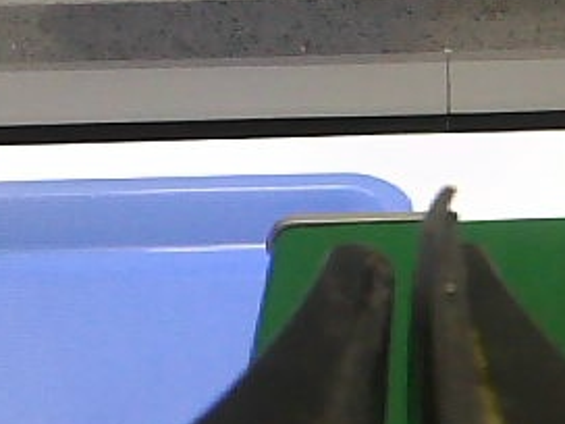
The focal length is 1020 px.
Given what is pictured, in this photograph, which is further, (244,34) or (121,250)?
(244,34)

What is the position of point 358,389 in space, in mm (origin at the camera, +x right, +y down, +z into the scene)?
(6, 14, 82)

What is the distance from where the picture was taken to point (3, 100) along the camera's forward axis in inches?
25.28

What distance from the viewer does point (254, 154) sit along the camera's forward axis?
61.4 cm

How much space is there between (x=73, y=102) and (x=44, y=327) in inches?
6.95

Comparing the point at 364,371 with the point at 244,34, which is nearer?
the point at 364,371

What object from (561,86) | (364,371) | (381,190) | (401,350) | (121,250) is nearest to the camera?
(364,371)

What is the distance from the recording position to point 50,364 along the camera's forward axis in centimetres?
48.7

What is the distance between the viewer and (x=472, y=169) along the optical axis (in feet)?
1.90

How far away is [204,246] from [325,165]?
9.6 cm

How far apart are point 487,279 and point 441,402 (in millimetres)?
19

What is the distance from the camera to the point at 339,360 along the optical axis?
0.280 feet

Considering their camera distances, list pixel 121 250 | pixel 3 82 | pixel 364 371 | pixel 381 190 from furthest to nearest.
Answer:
pixel 3 82
pixel 121 250
pixel 381 190
pixel 364 371

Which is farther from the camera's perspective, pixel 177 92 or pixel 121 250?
pixel 177 92

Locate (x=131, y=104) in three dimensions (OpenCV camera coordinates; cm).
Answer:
(-9.1, -6.6, 63.4)

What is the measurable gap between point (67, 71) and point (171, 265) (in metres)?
0.16

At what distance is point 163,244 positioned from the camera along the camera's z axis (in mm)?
545

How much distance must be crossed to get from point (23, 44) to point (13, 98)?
1.59 inches

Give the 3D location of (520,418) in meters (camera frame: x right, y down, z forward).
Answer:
(0.017, 0.015, 0.075)

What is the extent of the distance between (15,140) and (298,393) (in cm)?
60.8

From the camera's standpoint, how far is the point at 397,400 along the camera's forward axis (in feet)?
0.81

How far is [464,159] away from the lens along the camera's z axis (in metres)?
0.59

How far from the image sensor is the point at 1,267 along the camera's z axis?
1.804 ft
